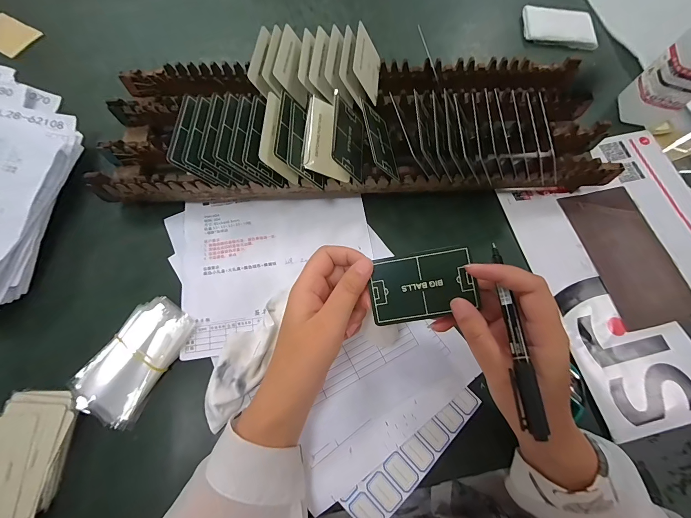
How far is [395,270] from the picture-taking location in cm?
24.8

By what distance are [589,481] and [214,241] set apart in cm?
39.7

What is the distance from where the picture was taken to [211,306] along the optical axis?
32.5 cm

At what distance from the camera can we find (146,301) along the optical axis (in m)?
0.323

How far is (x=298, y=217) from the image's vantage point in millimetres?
363

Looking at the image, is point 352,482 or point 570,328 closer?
point 352,482

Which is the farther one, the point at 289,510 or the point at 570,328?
the point at 570,328

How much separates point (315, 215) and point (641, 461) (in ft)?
4.177

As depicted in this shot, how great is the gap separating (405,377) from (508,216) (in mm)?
228

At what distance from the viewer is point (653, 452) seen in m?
0.938

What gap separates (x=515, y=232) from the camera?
1.183ft

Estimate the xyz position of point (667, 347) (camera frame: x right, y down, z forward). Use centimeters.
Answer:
(33.3, 9.2, 31.5)

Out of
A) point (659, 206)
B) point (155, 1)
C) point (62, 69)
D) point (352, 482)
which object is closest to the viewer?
point (352, 482)

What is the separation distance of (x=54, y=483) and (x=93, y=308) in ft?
0.514

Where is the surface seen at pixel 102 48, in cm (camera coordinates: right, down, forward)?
(-36.2, -31.4, 45.5)

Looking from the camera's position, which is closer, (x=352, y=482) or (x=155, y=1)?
(x=352, y=482)

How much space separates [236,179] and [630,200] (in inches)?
18.43

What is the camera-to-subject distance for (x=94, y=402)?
28.3cm

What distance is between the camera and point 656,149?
0.402 metres

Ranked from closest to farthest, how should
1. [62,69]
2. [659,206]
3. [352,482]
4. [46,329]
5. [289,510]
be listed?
[289,510]
[352,482]
[46,329]
[659,206]
[62,69]

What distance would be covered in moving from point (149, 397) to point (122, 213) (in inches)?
8.45

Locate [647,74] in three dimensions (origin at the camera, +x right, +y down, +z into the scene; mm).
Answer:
(385, -236, 388)

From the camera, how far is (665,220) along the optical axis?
0.362 m
